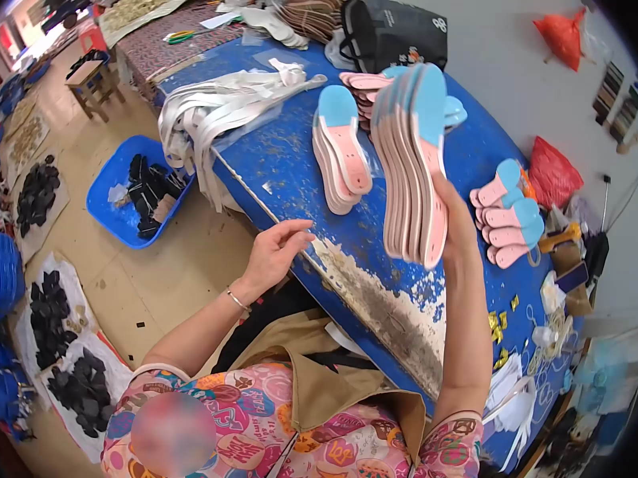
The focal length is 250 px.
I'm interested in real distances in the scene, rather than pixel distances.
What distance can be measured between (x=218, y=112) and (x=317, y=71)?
1.075 feet

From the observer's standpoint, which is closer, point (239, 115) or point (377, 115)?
point (377, 115)

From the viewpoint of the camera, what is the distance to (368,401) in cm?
26.9

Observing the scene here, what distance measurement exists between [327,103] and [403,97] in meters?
0.251

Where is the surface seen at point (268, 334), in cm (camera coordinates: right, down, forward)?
(-11.1, 21.5, 51.1)

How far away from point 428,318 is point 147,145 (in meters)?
1.517

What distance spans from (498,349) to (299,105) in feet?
2.723

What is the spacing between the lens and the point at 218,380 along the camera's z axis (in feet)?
0.715

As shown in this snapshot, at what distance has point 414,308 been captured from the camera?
0.462m

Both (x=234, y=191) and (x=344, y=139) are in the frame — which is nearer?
(x=344, y=139)

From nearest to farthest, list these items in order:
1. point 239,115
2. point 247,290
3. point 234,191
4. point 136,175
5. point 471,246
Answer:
point 471,246 → point 247,290 → point 239,115 → point 234,191 → point 136,175

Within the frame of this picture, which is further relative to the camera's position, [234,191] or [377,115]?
[234,191]

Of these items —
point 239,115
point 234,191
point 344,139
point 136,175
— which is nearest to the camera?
point 344,139

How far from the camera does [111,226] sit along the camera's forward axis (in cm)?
93.5

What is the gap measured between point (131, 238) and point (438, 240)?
1239 mm

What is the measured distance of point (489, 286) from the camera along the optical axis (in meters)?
0.509

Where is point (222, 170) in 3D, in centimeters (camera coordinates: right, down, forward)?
(-22.0, -15.8, 51.4)

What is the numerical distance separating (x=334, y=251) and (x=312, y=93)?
429 millimetres

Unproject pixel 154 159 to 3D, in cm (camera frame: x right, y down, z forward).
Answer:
(-91.8, -45.1, 109.7)

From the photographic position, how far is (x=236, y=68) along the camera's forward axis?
1.864 ft

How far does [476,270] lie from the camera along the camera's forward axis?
266 millimetres

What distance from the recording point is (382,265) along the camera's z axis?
0.474 metres

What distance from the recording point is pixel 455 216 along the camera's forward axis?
0.258 meters
